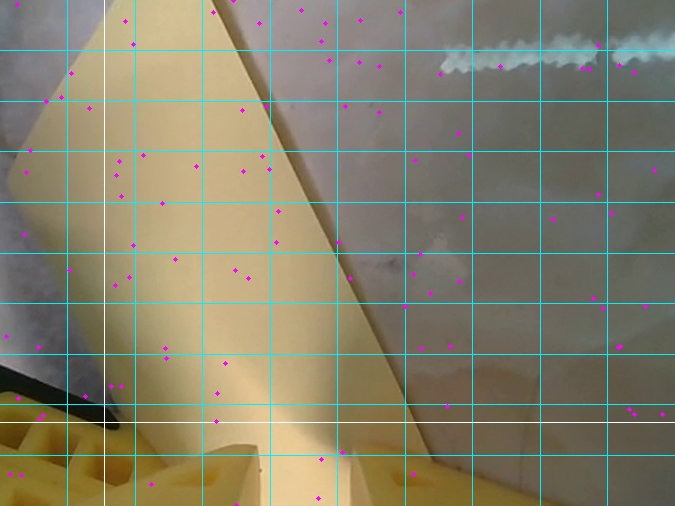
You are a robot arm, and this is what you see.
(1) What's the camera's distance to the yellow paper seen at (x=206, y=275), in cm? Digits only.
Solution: 11.0
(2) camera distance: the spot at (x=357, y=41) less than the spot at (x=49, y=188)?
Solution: Yes
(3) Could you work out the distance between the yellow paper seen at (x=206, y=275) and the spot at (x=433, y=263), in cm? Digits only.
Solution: 4.8
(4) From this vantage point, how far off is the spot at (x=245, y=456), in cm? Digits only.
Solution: 8.4
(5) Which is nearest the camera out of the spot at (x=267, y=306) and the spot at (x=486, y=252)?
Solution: spot at (x=486, y=252)
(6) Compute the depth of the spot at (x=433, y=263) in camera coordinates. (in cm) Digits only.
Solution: 7.5
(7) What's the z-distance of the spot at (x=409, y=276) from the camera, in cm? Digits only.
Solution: 7.8
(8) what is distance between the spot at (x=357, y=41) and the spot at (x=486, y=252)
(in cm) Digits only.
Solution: 2.8
